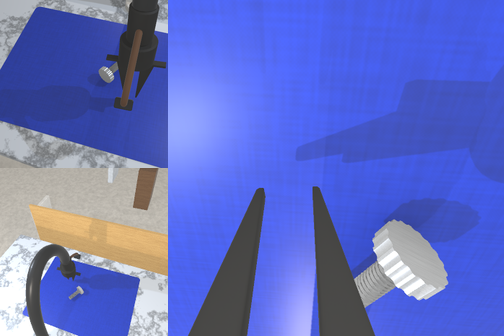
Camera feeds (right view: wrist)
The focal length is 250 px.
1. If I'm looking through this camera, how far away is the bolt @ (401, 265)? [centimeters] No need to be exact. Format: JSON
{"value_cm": 14}
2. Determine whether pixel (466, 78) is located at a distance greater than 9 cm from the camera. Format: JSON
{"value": true}
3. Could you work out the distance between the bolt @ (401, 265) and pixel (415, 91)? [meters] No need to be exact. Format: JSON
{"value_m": 0.09}
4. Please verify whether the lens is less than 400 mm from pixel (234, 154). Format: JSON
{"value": true}
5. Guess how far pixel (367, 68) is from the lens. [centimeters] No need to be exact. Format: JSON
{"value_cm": 13}
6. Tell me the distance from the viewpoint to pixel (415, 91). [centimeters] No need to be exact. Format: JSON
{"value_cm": 13}
